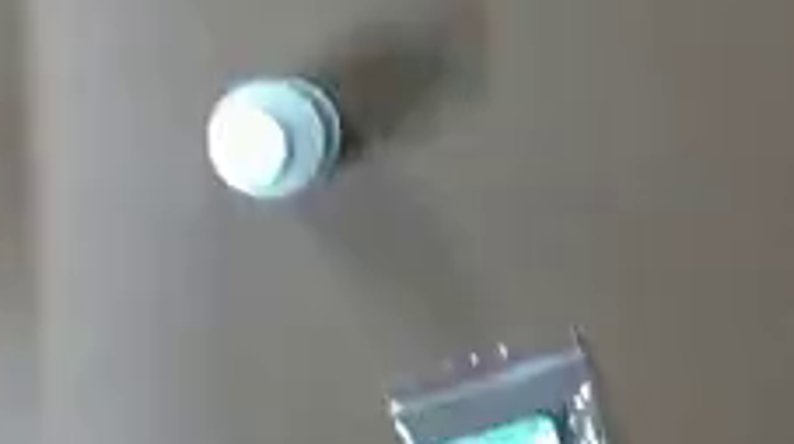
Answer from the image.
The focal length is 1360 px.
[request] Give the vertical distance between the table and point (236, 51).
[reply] approx. 0.000 m
